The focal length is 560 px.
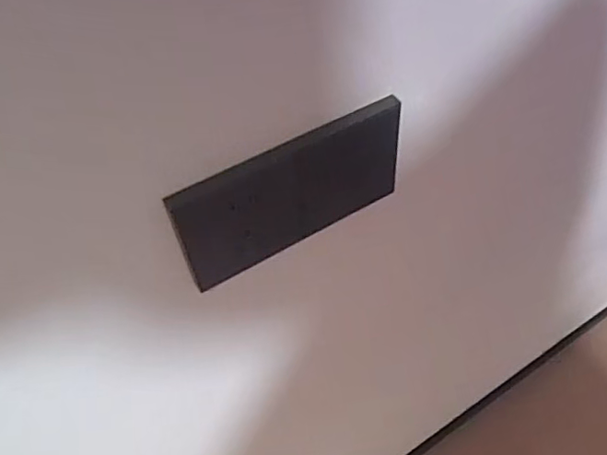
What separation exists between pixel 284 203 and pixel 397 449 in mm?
924

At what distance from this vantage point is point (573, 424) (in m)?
1.19

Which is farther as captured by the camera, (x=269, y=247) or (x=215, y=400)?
(x=215, y=400)

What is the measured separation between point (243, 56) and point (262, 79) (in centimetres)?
2.8

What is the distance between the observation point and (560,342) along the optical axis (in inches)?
50.99

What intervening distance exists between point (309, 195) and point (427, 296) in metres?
0.64

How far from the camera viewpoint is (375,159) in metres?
0.42

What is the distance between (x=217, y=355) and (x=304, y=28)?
0.68m

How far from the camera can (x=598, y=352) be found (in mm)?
1318

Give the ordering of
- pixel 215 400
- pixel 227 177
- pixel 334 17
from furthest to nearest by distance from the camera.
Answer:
1. pixel 215 400
2. pixel 334 17
3. pixel 227 177

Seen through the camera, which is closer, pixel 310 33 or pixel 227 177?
pixel 227 177

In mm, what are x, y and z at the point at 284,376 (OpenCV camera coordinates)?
(-34, 273, 1019)

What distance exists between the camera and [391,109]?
391 mm

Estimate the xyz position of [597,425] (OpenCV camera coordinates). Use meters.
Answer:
(0.653, 0.438, 1.183)

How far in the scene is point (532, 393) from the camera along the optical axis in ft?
4.08

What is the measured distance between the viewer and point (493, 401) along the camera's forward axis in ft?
4.06

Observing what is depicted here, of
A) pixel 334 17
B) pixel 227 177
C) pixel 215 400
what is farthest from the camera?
pixel 215 400

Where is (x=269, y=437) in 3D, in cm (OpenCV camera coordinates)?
(-6.3, 39.8, 104.6)

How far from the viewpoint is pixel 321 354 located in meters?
1.01

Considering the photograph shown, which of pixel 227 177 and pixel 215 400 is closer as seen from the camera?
pixel 227 177

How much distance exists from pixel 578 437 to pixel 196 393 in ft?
2.72

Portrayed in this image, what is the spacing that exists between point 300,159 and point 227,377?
69.9 cm

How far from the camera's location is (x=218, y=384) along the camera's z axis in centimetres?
99.4
